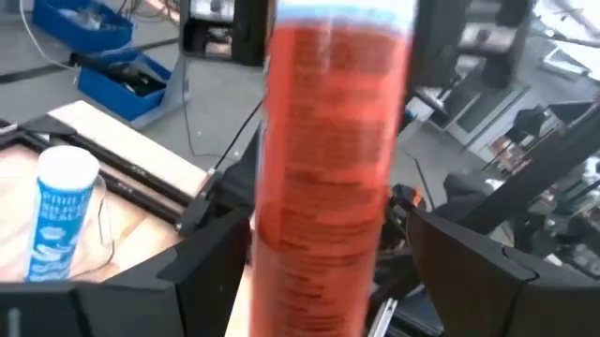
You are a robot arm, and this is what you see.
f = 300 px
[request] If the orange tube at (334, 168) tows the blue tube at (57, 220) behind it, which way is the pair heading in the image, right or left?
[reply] right
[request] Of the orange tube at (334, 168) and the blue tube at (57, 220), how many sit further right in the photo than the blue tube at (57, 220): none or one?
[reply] one
